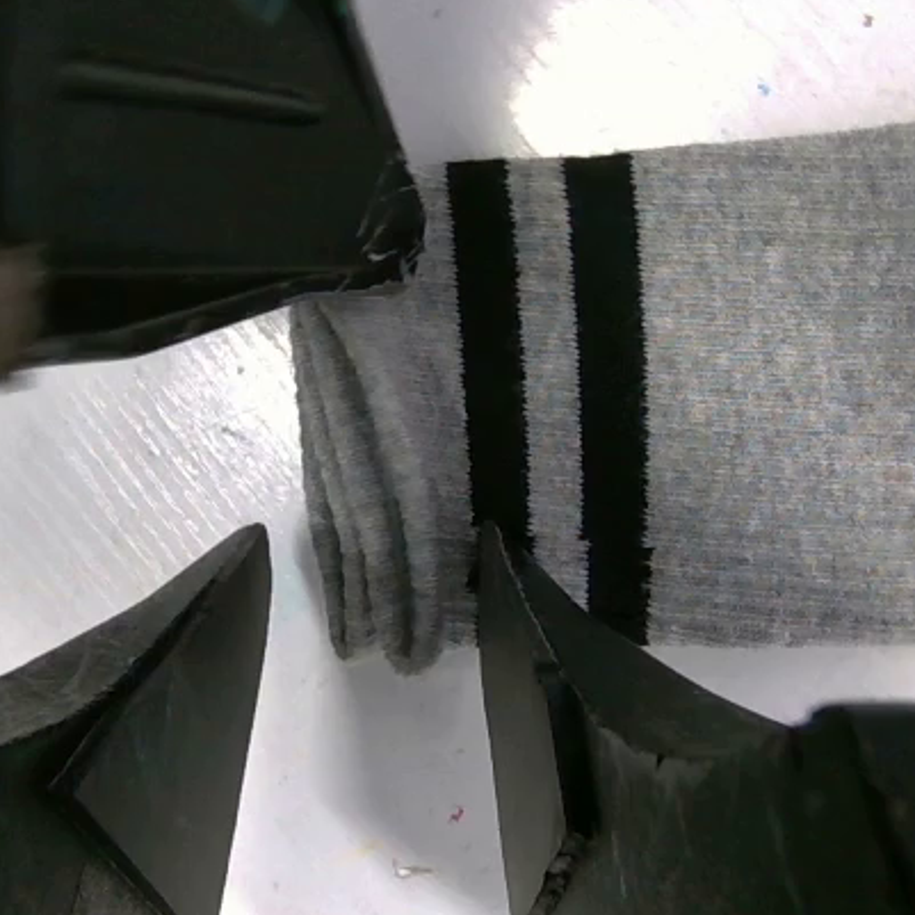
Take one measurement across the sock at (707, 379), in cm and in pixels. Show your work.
Real size ≈ 8.0 cm
Edges: (700, 146), (716, 641)
Apparent size = √((716 − 700)² + (641 − 146)²) = 495 px
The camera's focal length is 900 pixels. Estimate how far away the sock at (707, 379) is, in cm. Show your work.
Distance from the camera = focal length × real size / apparent size = 900 × 8.0 / 495 = 14.5 cm
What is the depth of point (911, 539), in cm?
13.9
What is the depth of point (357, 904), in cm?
16.7
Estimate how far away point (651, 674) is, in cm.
8.7
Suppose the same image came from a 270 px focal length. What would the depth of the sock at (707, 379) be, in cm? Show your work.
Distance from the camera = focal length × real size / apparent size = 270 × 8.0 / 495 = 4.4 cm
